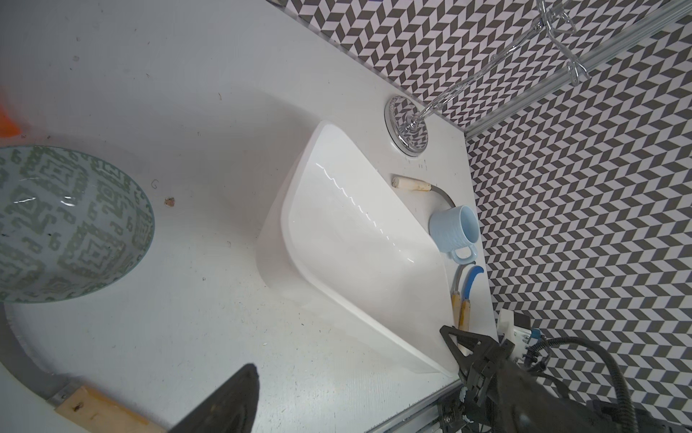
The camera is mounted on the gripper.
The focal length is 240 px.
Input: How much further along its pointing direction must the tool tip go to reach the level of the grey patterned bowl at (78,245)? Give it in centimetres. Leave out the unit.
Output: 13.7
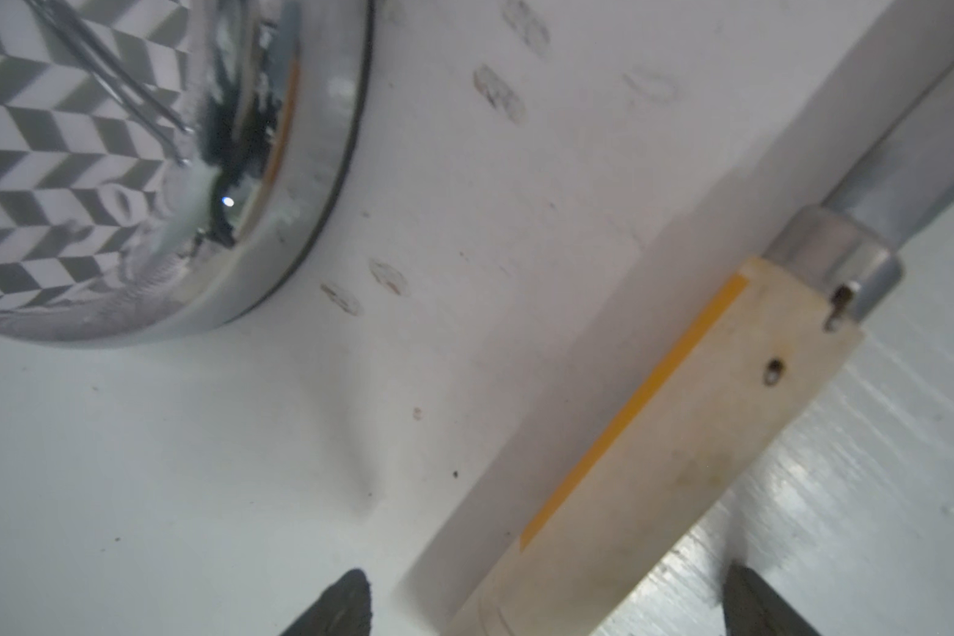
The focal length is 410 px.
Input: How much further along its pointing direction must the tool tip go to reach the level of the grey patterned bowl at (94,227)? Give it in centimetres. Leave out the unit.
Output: 2.8
